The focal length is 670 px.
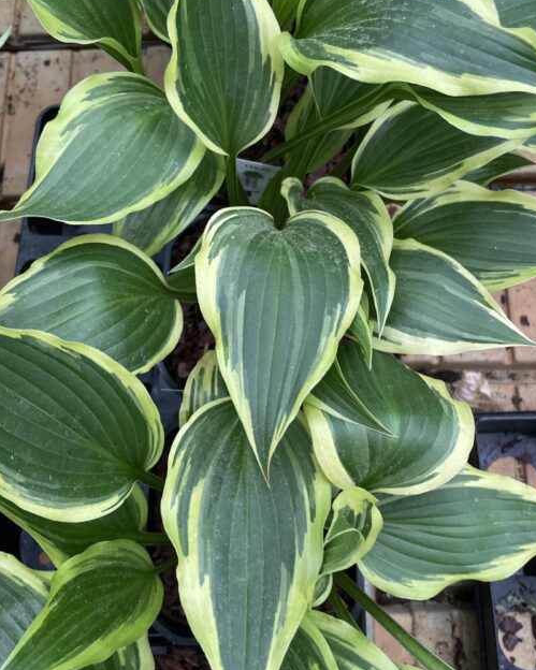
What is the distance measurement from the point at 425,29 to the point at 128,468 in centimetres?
43

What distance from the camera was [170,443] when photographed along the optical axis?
82cm

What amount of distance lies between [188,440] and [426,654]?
0.32 metres

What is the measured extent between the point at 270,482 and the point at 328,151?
449 mm

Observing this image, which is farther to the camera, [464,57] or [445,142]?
[445,142]

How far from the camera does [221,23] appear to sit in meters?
0.55

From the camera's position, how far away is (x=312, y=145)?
2.48 feet

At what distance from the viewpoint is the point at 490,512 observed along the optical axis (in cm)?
62

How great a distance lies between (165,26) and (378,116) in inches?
9.8

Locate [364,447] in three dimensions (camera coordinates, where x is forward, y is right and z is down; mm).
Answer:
(592, 86, 99)

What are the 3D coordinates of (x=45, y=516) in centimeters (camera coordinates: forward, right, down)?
(52, -17, 14)

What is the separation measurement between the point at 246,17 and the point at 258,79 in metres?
0.05

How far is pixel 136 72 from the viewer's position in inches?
28.6

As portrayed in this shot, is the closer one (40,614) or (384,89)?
(40,614)

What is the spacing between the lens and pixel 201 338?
89cm

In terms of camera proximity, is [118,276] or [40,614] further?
[118,276]

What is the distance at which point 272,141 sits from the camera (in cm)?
100

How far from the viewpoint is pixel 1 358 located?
50cm

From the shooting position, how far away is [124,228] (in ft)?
2.32

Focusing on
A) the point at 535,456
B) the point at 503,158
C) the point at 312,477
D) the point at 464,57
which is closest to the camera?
the point at 464,57

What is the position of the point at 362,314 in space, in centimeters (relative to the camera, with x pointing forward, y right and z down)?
(56, 8, -2)

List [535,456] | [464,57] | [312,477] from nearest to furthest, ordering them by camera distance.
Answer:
[464,57]
[312,477]
[535,456]

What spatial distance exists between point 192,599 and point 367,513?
157 millimetres
